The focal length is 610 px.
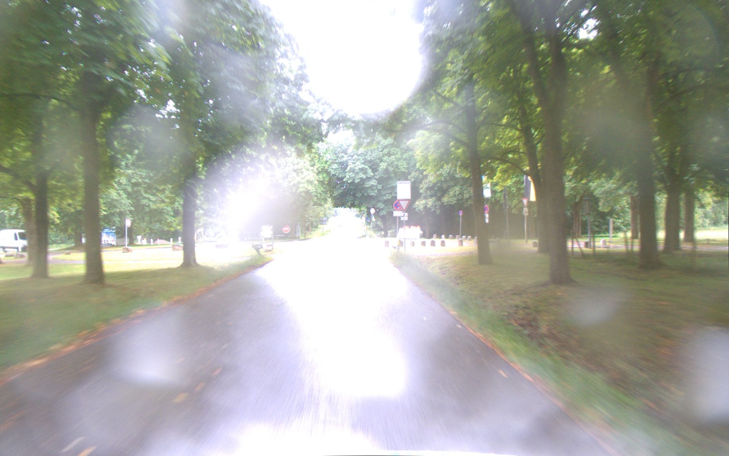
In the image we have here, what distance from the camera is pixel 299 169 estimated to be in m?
74.1

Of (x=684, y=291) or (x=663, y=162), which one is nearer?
(x=684, y=291)

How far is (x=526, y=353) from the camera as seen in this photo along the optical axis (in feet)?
25.0

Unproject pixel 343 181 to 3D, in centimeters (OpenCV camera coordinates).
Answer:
(-336, -510, 7624)

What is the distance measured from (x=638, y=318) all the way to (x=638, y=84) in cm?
1557

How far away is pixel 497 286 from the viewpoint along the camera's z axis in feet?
61.9

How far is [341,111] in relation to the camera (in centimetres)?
2361

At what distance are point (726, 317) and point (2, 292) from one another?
18.3m

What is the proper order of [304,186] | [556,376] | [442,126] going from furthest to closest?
[304,186] → [442,126] → [556,376]

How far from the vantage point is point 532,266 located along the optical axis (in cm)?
2397

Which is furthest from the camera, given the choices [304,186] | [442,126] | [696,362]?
[304,186]

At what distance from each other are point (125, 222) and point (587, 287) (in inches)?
2234

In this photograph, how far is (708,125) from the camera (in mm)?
21915

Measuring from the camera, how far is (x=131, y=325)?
1019 centimetres

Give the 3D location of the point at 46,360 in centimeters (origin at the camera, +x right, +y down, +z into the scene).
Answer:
(-401, 160, 758)

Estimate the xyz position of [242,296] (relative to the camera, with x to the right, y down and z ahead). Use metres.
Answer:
(-2.85, 1.52, 13.62)

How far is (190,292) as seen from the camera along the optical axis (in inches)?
590

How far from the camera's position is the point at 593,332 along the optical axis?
1048 cm

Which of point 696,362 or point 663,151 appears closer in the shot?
point 696,362

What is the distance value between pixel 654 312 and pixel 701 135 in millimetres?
14424

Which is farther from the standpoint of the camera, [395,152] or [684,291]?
[395,152]

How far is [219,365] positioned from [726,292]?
1188cm

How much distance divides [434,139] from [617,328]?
2198 cm
